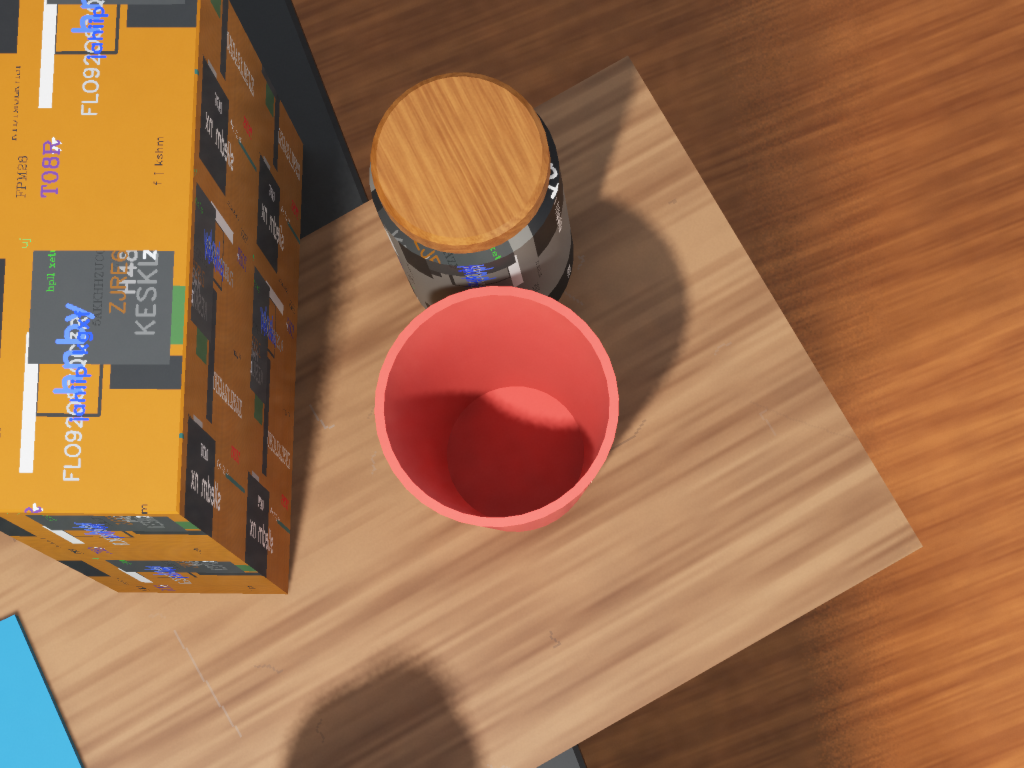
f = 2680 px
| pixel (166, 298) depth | 76.4 cm. |
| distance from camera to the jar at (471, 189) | 84.0 cm. |
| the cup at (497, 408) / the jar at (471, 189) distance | 14.2 cm. |
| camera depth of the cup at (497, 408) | 96.4 cm. |
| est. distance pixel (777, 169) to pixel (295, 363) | 76.7 cm. |
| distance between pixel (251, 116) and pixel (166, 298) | 12.6 cm. |
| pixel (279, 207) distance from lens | 93.4 cm. |
